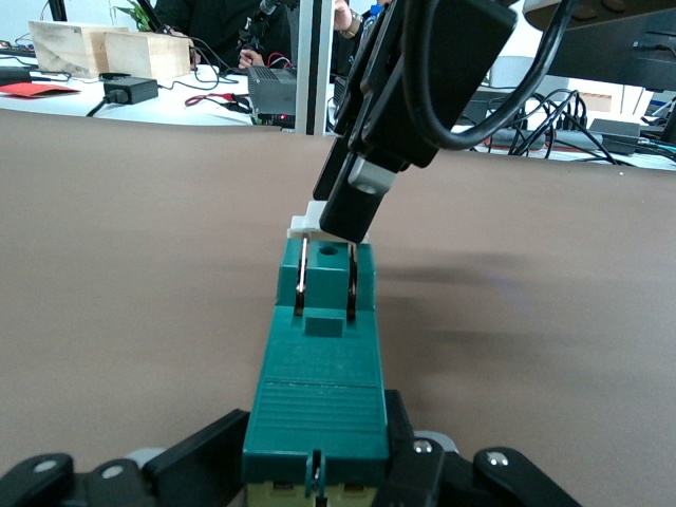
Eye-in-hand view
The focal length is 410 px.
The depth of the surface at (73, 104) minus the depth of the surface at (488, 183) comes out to 15.5 cm.
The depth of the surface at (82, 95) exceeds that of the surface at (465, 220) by 32.0 cm.
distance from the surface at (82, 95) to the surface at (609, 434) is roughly 81.7 cm
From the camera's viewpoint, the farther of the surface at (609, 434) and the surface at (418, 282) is the surface at (418, 282).
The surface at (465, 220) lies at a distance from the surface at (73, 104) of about 60.8 cm.
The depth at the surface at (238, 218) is 31.5 cm.
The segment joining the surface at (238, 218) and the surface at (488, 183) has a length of 28.8 cm.
